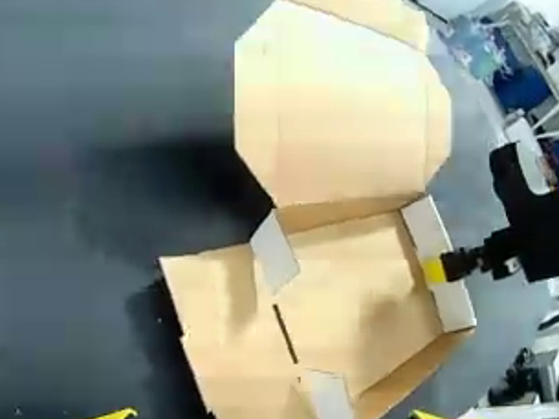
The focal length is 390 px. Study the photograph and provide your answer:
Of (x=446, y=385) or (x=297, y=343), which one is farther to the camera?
(x=446, y=385)

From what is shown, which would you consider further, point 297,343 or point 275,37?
point 297,343

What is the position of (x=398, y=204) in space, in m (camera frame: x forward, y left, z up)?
(0.360, -0.114, 0.008)

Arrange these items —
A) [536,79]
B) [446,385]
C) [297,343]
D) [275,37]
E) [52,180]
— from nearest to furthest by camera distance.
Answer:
[52,180], [275,37], [297,343], [446,385], [536,79]

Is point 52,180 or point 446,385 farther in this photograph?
point 446,385

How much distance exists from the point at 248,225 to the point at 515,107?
458.5 centimetres

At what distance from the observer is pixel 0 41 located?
224 mm

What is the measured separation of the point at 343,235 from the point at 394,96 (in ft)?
0.422

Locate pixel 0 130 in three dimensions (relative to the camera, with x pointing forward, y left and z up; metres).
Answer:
(0.202, 0.178, 0.060)

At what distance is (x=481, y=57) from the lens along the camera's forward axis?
10.502 feet

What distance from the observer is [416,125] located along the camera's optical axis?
1.098ft

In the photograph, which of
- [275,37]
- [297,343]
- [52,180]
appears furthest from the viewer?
[297,343]

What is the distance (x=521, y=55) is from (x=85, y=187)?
15.802 ft

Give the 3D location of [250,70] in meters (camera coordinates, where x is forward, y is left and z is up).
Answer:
(0.225, 0.017, 0.086)

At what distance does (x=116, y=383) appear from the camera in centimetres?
18.3

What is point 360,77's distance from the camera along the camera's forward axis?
0.282 meters

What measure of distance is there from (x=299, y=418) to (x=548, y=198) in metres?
0.243

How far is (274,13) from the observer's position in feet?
0.763

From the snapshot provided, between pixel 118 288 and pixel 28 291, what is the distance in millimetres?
54

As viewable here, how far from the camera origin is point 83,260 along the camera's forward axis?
0.664 ft

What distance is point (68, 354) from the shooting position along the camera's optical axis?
0.176 m

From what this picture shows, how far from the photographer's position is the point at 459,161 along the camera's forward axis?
54.1 centimetres

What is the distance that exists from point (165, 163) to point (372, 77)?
0.171 metres
